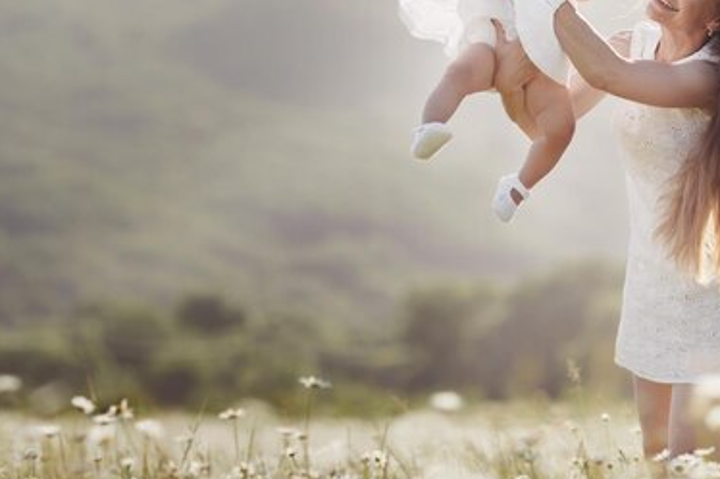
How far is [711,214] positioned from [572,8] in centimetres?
98

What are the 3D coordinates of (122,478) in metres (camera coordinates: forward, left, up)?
(11.35, 0.94, -0.95)

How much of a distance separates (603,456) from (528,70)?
95.0 inches

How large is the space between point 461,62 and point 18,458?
2654 millimetres

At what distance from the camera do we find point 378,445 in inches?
507

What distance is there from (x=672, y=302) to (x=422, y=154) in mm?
1179

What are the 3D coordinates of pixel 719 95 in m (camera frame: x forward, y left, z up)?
(11.22, -1.41, 0.57)

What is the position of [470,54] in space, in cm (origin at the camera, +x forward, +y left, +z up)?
(1216, -47, 79)

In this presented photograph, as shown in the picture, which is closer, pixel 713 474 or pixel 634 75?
pixel 713 474

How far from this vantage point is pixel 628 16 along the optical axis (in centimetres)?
1248

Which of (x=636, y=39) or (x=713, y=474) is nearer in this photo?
(x=713, y=474)

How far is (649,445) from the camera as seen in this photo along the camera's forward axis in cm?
1174

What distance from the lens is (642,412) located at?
38.5 feet

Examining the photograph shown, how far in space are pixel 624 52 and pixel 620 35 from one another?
83mm

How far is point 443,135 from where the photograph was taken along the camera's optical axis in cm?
1173

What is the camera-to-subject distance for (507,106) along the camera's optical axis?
496 inches

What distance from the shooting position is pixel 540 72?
40.0ft

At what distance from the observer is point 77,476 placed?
1246 centimetres

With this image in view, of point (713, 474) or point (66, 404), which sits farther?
point (66, 404)

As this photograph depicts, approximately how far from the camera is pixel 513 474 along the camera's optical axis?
38.5ft

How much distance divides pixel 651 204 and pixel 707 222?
0.63 metres
